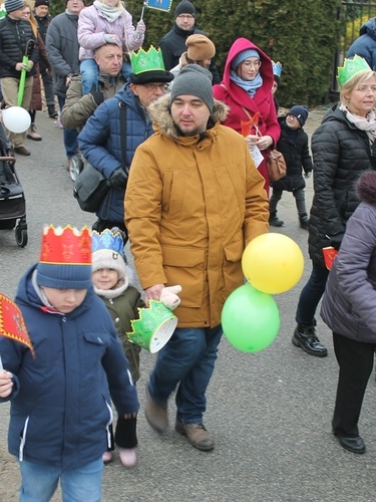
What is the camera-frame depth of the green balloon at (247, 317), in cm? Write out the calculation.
Edge pixels: (248, 283), (248, 353)
True span parallel to the image plane ≈ 35.0 cm
Apparent span = 353 − 283 = 70 px
Focal length ≈ 900 px
Depth = focal length × true span ÷ apparent span = 900 × 35.0 ÷ 70 = 450.0 cm
